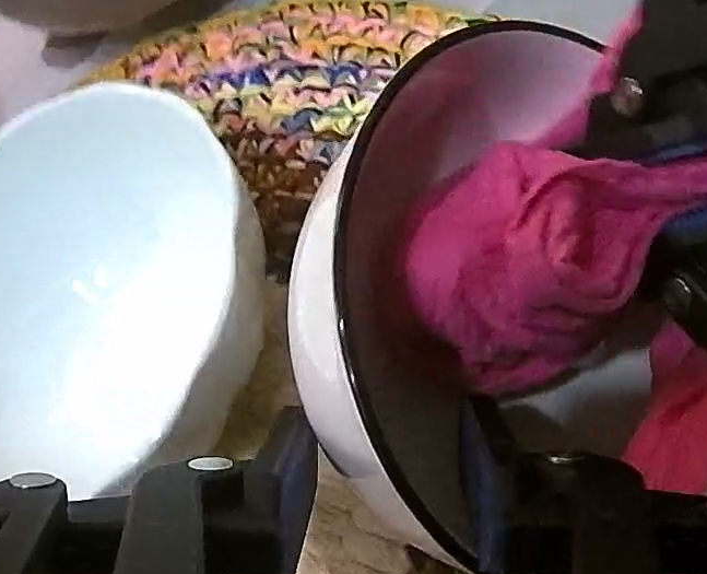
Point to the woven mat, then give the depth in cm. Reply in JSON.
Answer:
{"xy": [326, 70], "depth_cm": 26.4}

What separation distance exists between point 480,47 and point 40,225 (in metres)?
0.144

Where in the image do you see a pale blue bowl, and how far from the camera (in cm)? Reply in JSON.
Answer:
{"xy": [62, 277], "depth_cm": 23.8}

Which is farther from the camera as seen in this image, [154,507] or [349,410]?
[349,410]

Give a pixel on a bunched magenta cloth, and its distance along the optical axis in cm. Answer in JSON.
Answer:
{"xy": [545, 265], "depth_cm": 13.3}

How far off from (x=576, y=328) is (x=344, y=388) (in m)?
0.045

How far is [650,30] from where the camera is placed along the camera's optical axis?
0.417 feet

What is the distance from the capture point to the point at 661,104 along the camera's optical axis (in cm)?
13.3

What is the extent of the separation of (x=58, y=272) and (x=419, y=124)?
13.4 centimetres

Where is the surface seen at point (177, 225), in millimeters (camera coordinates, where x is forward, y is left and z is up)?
(225, 49, 17)

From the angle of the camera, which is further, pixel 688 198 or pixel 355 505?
pixel 355 505

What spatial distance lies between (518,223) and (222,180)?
7.5 cm

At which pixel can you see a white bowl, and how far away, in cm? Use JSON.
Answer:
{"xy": [339, 295], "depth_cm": 12.5}

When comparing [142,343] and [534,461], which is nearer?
[534,461]

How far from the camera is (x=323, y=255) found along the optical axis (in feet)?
0.428

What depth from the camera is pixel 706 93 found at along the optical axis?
12.3 cm

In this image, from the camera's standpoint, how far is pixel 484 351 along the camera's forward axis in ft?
0.483

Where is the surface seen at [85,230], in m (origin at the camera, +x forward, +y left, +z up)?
(0.234, 0.079, 0.016)

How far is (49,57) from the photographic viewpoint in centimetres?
32.8

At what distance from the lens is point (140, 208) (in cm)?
22.7

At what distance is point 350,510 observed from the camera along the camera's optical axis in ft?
0.679
